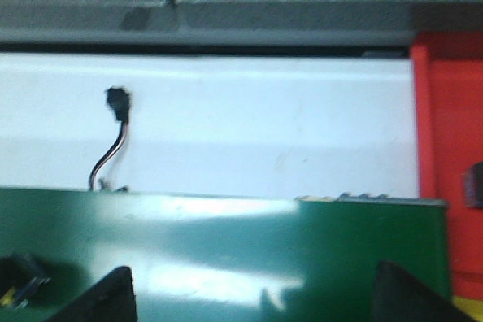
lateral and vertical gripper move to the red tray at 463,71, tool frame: Right 19.8 centimeters, up 3.8 centimeters.
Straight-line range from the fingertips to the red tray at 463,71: 36.8 centimeters.
